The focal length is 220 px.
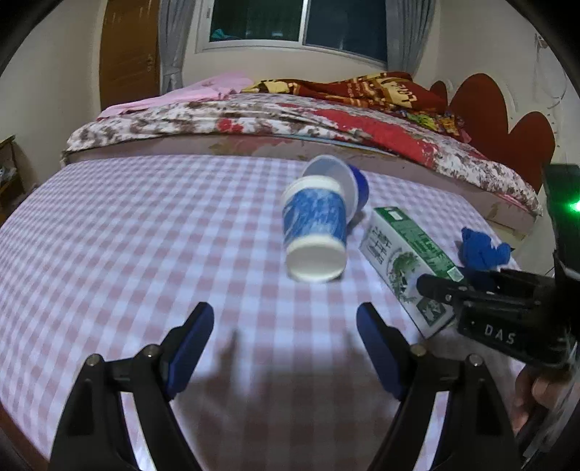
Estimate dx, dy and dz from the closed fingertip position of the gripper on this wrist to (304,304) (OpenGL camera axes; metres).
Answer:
(0.017, -0.014, -0.052)

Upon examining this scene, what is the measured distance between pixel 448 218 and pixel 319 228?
1.022ft

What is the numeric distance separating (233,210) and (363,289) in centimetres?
17.8

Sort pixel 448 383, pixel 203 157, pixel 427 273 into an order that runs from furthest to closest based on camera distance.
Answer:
pixel 203 157, pixel 427 273, pixel 448 383

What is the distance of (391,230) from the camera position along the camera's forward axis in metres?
0.191

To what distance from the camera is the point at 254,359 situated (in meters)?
0.143

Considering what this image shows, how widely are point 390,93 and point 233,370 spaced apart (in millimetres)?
1470

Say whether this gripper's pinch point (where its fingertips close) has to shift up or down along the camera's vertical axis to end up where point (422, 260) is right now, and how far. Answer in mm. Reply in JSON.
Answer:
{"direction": "up", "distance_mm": 24}

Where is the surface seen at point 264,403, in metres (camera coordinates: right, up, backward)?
(-0.013, -0.102, -0.119)

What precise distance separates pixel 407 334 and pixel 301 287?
107 mm

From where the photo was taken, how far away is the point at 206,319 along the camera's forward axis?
103 millimetres

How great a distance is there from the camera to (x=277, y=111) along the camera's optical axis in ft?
1.409

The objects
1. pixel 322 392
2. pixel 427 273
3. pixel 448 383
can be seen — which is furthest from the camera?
pixel 427 273

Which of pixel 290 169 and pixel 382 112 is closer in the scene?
pixel 290 169

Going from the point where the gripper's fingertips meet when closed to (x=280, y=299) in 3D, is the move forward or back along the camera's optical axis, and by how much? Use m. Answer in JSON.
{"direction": "forward", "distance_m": 0.053}

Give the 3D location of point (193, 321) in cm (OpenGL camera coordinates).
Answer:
(-4.2, -3.4, -9.3)

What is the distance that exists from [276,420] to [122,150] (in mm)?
638

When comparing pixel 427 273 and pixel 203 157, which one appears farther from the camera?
pixel 203 157

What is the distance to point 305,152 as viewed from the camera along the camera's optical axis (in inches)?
18.01

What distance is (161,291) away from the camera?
17.2cm

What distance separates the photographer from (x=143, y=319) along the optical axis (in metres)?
0.148

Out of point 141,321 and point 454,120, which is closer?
point 141,321

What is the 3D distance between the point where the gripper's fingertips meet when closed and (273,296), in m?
0.056

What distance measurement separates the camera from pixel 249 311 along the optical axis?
0.564ft

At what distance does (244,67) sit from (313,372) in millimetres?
1974

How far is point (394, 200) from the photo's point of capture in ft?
1.113

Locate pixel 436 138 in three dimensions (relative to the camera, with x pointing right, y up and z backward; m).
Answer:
(0.659, 0.468, -0.703)
